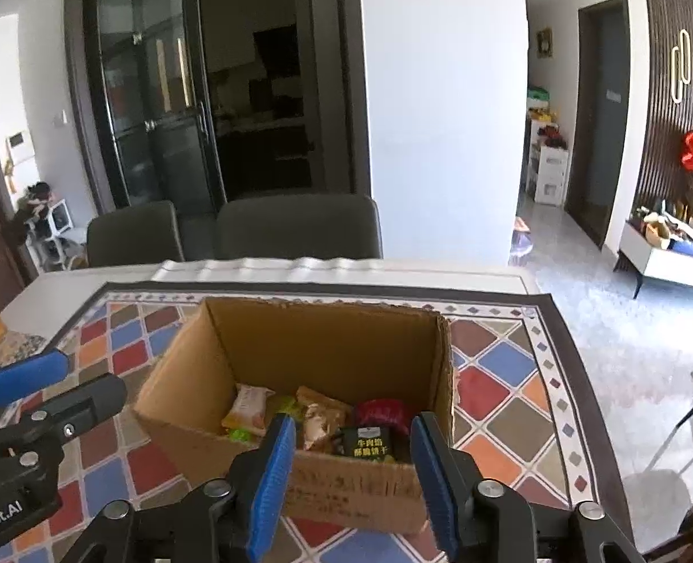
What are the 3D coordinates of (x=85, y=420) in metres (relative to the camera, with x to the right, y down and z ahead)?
(-0.104, 0.051, 0.103)

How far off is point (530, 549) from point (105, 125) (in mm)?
2161

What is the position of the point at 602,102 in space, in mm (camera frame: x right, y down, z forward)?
(2177, -1656, 2174)

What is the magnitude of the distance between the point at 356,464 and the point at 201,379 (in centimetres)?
20.5

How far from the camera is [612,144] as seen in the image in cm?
210.7

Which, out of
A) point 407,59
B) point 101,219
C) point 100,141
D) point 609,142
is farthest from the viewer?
point 609,142

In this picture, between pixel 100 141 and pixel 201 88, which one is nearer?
pixel 201 88

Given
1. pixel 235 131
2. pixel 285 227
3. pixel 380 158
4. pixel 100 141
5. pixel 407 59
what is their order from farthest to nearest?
1. pixel 235 131
2. pixel 100 141
3. pixel 380 158
4. pixel 407 59
5. pixel 285 227

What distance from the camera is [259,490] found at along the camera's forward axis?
0.069 meters

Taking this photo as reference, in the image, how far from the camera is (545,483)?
0.275 m

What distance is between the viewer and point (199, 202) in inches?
65.98

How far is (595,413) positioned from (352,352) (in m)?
0.315

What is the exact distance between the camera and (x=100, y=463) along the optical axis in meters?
0.319

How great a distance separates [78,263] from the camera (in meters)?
1.620

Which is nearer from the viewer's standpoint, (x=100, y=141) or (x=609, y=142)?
(x=100, y=141)

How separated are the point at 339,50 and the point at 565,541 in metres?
1.533

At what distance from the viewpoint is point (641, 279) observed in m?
1.636

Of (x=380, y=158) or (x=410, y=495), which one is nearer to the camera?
(x=410, y=495)

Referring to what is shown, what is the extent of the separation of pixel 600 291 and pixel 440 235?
1.280 metres

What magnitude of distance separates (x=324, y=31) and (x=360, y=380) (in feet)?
4.742

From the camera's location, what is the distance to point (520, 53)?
977mm

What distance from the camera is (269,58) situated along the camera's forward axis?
9.643 feet

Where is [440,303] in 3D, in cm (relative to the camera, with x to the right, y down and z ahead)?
(15.2, 3.4, 55.4)
